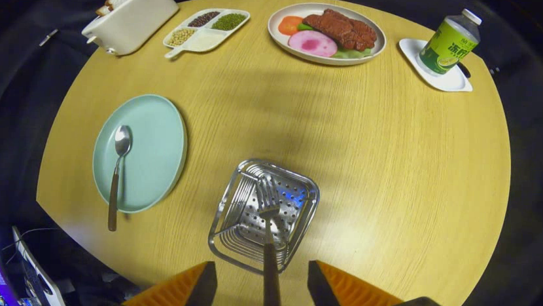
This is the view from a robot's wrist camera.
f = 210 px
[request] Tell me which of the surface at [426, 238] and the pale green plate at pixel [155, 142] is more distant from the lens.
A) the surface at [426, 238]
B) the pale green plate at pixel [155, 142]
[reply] B) the pale green plate at pixel [155, 142]
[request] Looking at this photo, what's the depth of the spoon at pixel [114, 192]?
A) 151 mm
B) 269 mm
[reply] B) 269 mm
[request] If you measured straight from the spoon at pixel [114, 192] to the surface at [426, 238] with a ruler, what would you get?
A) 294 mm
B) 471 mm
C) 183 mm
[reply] B) 471 mm
